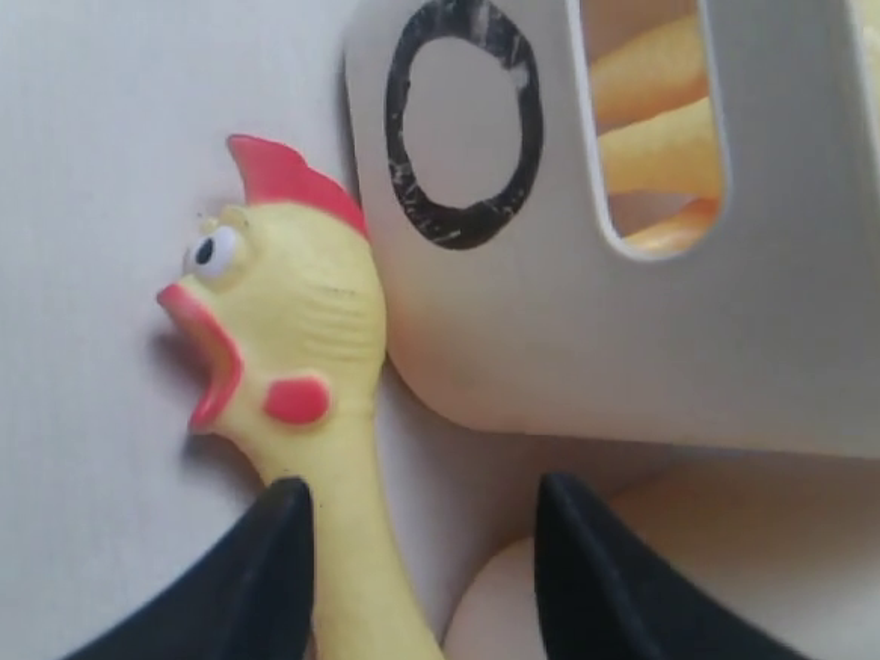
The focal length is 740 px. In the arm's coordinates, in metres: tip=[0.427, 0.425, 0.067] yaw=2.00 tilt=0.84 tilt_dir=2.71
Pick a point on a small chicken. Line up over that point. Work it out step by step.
Small chicken: at (280, 301)
Where the gripper would land: (188, 492)
Gap right in the picture ≈ 0.008 m
Gap up in the picture ≈ 0.047 m
Picture right, in the arm's axes = (cos(yaw), sin(yaw)) = (cos(2.00), sin(2.00)) = (-0.416, 0.909)
Picture up, in the arm's axes = (-sin(yaw), cos(yaw)) = (-0.909, -0.416)
Move = gap right × picture right + gap up × picture up = 0.008 × (-0.416, 0.909) + 0.047 × (-0.909, -0.416) = (-0.046, -0.012) m
New position = tip + move = (0.427, 0.425) + (-0.046, -0.012) = (0.381, 0.413) m
Distance to move = √((-0.046)² + (-0.012)²) = 0.048 m
Lined up already (within 0.02 m)? 0.048 ≥ 0.02, so no
